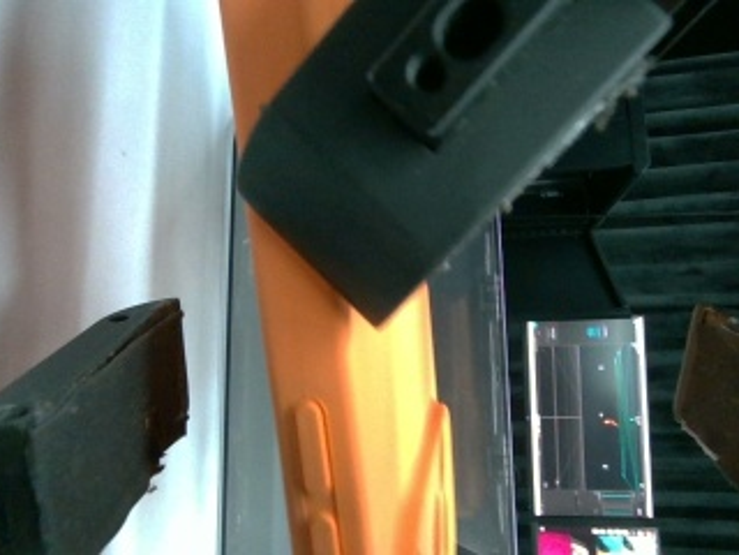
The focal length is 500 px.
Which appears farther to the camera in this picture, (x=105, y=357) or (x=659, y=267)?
(x=659, y=267)

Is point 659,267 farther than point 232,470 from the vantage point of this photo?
Yes

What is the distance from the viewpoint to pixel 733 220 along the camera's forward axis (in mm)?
1875

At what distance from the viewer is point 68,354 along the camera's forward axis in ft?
0.216

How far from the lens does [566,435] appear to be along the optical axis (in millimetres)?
1531

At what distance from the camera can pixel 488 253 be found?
326 mm

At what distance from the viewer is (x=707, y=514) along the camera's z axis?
1.788 metres

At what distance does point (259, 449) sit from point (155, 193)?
0.103 m

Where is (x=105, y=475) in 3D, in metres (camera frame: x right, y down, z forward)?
(-0.034, 0.025, 0.064)

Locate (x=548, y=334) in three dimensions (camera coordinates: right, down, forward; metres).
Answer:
(0.562, 0.177, 1.562)

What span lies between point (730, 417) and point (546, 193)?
177.3 cm

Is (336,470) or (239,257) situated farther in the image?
(239,257)

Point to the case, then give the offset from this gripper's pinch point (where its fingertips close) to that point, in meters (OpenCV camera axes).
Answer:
(354, 440), offset (-0.013, 0.014, -0.049)

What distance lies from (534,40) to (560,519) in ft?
5.741

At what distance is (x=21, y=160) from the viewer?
0.354 feet

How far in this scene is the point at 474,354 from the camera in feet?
1.064

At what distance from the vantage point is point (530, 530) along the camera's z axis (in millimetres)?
1525

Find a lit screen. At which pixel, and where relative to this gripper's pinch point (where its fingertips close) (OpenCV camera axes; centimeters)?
(585, 417), offset (65.3, 42.3, 141.2)

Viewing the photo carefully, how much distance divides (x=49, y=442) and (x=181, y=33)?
152 millimetres
